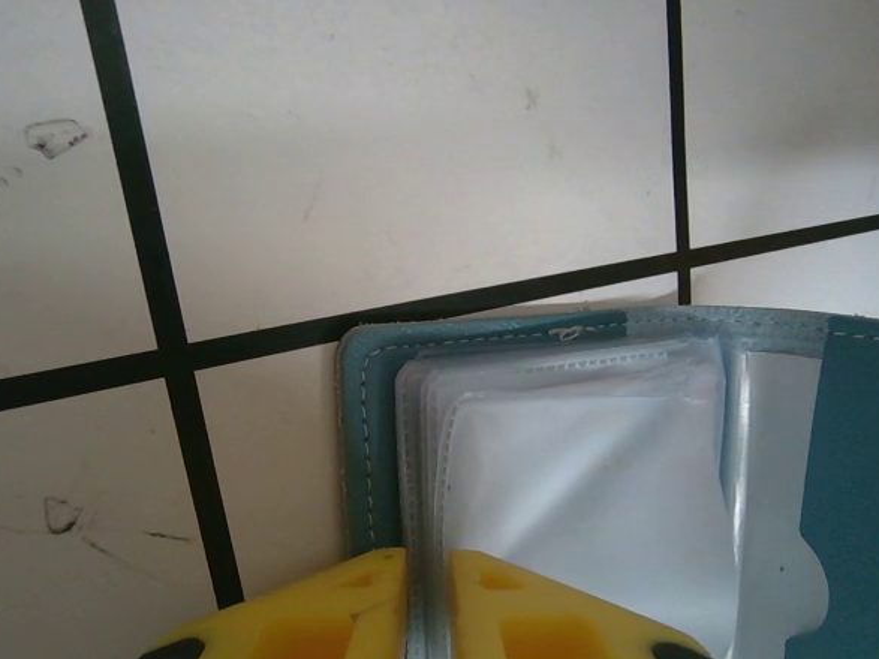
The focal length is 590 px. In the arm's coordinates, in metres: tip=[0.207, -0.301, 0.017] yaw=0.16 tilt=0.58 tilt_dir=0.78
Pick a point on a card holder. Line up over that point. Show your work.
Card holder: pixel (364, 435)
Spot straight below the gripper: (426, 578)
Error right in the image ≈ -0.008 m
Error up in the image ≈ 0.022 m
Image right, in the arm's axes = (cos(yaw), sin(yaw)) = (cos(0.16), sin(0.16)) = (0.987, 0.159)
Image up, in the arm's axes = (-sin(yaw), cos(yaw)) = (-0.159, 0.987)
Move = error right × image right + error up × image up = -0.008 × (0.987, 0.159) + 0.022 × (-0.159, 0.987) = (-0.011, 0.020) m
Goal = tip + move = (0.207, -0.301) + (-0.011, 0.020) = (0.196, -0.281) m
Length of the move = √((-0.011)² + 0.020²) = 0.023 m
Lined up already (within 0.02 m)? 0.023 ≥ 0.02, so no
